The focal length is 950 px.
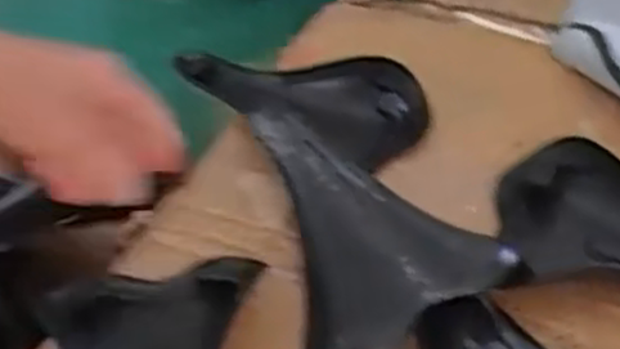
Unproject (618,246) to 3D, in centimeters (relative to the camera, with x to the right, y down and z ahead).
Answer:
(23.0, 5.4, 70.6)

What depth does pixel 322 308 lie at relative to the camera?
644 millimetres

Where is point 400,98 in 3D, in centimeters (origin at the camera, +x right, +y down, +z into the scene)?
(7.8, -6.5, 81.3)

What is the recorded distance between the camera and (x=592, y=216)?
2.354ft

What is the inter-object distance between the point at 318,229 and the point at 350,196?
1.40 inches

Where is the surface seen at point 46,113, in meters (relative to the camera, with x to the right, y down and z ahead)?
(-0.125, -0.029, 0.462)

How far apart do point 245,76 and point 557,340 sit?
38.1 centimetres

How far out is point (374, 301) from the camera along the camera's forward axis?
24.85 inches

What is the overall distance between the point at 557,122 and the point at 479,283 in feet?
0.858

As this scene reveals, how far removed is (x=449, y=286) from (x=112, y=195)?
0.230 m

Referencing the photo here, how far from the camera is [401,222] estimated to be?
68.1 cm

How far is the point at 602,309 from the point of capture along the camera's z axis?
0.669 m

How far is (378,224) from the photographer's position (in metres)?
0.681

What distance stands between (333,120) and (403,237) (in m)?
0.172

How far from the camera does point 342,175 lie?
2.349 ft

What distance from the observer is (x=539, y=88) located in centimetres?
85.4

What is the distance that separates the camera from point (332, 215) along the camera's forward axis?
692mm

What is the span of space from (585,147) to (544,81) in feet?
0.419
